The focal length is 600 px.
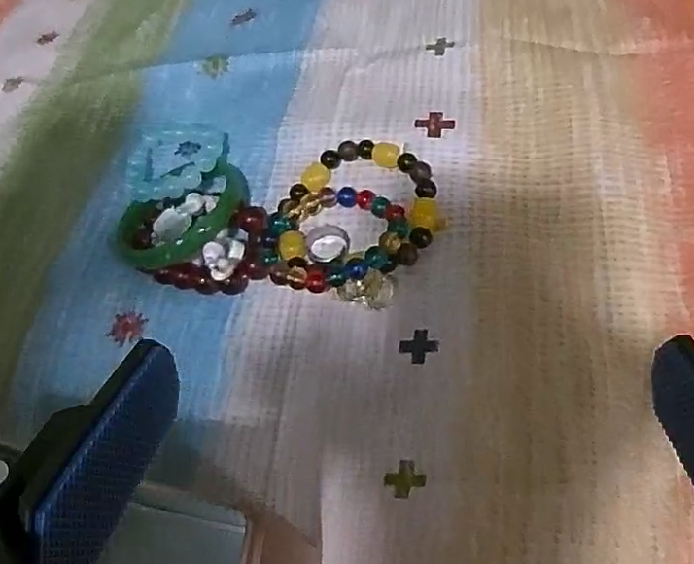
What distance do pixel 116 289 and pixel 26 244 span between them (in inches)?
3.09

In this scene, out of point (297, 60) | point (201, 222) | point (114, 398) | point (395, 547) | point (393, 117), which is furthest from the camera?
point (297, 60)

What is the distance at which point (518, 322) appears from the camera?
0.775 feet

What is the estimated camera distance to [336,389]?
24.1cm

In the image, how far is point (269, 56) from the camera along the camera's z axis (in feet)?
1.141

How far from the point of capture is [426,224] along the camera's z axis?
0.262 m

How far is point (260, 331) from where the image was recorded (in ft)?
0.859

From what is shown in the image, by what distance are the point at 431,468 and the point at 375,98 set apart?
0.630ft

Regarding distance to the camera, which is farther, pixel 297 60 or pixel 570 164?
pixel 297 60

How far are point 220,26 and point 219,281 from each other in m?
0.205

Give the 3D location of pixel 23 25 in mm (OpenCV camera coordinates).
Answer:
(-299, -213, 446)

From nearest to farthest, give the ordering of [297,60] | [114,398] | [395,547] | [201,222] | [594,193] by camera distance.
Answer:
[114,398], [395,547], [594,193], [201,222], [297,60]

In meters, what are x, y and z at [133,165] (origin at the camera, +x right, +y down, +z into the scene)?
(-0.125, -0.063, 0.328)

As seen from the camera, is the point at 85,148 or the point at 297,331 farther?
the point at 85,148

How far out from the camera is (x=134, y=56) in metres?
0.382

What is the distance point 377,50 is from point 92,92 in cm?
20.0

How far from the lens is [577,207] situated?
25.4 centimetres

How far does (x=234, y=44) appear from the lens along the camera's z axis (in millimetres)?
363

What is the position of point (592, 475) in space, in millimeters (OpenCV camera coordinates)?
(87, 74, 200)

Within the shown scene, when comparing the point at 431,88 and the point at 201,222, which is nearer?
the point at 201,222

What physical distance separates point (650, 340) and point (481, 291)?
0.074m

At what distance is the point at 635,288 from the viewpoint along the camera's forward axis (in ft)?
0.758

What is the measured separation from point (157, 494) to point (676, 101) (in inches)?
11.53
